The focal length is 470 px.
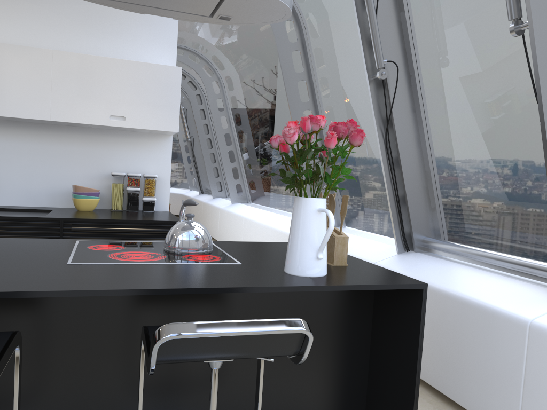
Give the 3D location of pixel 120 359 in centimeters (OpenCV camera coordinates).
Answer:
(-55, 55, 170)

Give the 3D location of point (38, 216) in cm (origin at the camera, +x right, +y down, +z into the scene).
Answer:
(-154, 8, 311)

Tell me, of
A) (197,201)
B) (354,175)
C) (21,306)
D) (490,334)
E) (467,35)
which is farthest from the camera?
(197,201)

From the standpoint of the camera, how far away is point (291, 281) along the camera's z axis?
163 cm

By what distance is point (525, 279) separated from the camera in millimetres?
2618

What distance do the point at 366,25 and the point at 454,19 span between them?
24.6 inches

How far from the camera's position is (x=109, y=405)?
5.59 ft

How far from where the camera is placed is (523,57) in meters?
2.45

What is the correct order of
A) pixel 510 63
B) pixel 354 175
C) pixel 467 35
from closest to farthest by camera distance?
1. pixel 510 63
2. pixel 467 35
3. pixel 354 175

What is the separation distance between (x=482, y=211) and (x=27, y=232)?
9.55 feet

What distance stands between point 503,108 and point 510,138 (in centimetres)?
17

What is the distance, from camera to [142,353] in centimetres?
145

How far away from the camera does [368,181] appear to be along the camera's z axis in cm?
424

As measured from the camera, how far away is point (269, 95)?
6064 millimetres

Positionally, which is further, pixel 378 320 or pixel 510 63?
pixel 510 63

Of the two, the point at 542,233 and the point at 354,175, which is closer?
the point at 542,233

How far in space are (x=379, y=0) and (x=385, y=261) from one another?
179cm

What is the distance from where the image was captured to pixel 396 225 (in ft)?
11.3

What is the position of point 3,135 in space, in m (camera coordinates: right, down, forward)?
(-2.10, -0.54, 3.68)

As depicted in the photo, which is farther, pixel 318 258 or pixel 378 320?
pixel 378 320

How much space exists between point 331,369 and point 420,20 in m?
2.32

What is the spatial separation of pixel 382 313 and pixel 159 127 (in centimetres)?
246

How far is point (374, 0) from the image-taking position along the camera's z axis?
3165 mm
